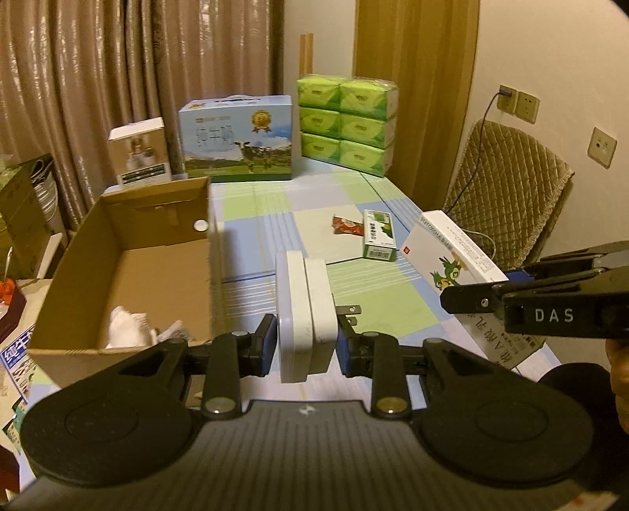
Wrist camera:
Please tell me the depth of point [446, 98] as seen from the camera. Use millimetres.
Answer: Looks like 869 millimetres.
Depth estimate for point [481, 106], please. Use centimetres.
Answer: Its depth is about 84.8 centimetres.
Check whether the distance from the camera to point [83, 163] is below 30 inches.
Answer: No
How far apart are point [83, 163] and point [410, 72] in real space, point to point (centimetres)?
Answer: About 164.7 centimetres, straight-line.
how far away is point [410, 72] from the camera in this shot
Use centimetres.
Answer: 76.7 centimetres, roughly.
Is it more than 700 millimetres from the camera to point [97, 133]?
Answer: Yes
